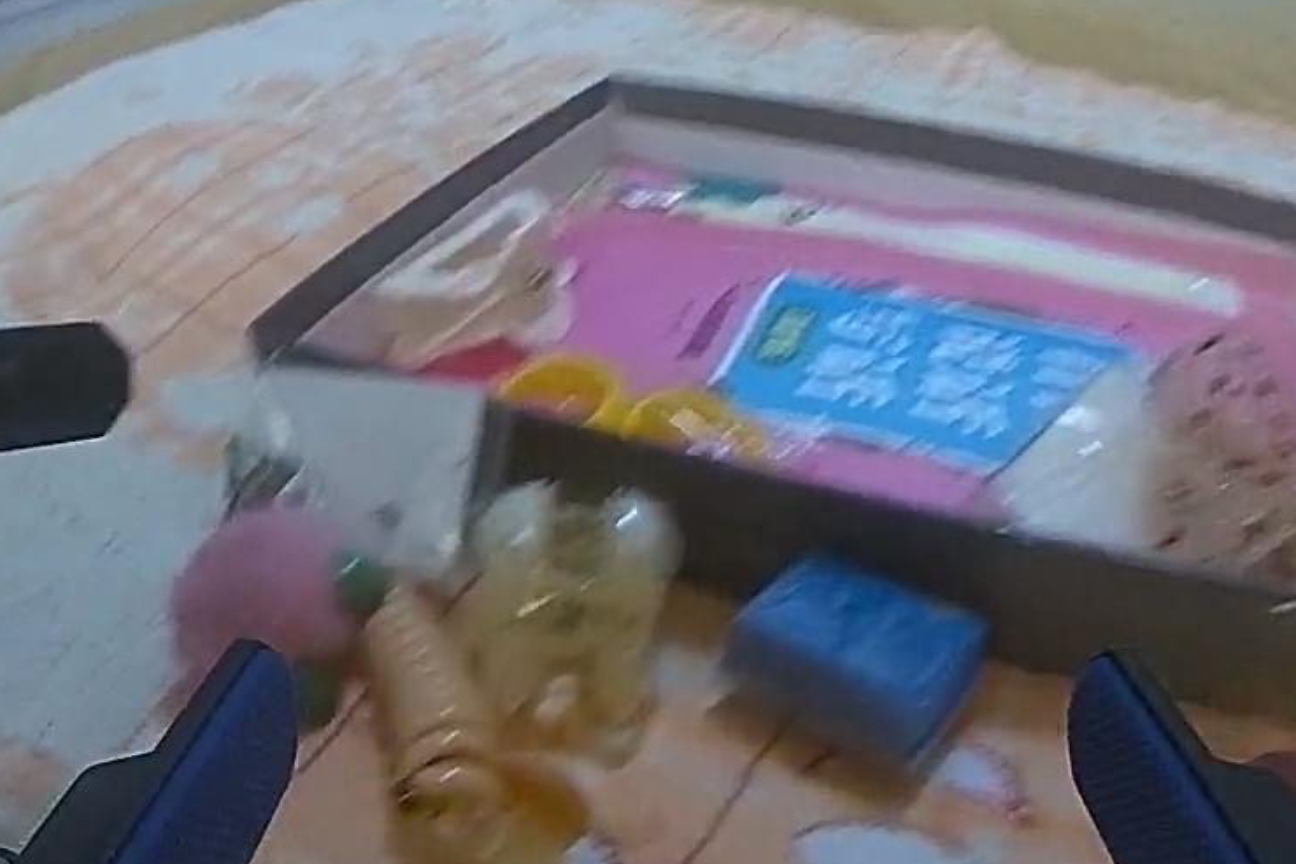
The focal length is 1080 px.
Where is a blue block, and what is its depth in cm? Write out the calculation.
Position in the image: (853, 644)
Opposite edges: (740, 608), (960, 713)
Apparent size = sqrt((960 - 740)**2 + (713 - 608)**2) = 244 px
Actual size ~ 4.6 cm
Depth = focal length * actual size / apparent size = 1080 * 4.6 / 244 = 20.4 cm
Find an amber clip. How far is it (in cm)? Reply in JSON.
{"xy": [449, 731], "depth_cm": 16.8}
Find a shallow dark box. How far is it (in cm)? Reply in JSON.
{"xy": [1046, 582], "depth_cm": 20.1}
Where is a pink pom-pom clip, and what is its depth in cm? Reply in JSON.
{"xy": [265, 591], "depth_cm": 18.5}
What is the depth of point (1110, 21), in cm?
76.1
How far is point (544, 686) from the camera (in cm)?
19.1
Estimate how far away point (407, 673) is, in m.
0.18
